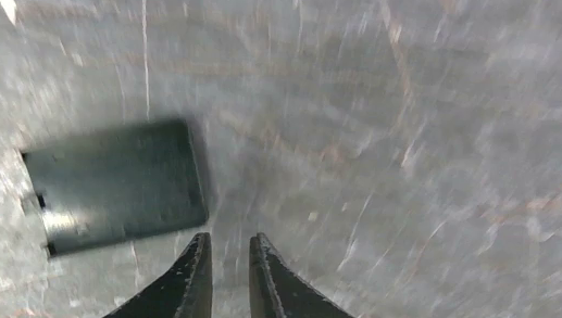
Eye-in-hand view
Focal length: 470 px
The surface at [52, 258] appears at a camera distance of 154 mm.
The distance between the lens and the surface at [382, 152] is 173 mm.
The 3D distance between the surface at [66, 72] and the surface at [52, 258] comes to 64 mm.
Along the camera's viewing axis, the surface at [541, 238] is 190 mm out.
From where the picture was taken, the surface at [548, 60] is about 181 mm away.
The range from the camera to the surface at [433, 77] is 173 mm.
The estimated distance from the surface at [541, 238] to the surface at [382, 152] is 75 mm.
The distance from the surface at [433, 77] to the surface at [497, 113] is 28 mm.
